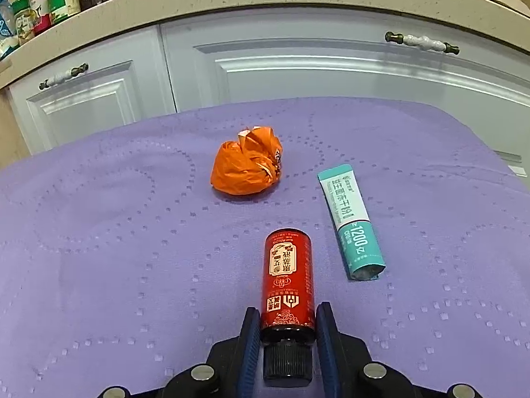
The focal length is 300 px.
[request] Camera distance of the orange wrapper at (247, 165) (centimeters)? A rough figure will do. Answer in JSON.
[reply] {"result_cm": 17}
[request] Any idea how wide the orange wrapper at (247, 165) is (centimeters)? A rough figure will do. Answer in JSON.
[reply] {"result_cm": 4}
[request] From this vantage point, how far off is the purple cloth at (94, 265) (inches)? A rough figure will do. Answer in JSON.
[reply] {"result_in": 6}
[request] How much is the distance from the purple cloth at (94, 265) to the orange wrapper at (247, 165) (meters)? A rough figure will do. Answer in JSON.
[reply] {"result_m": 0.12}
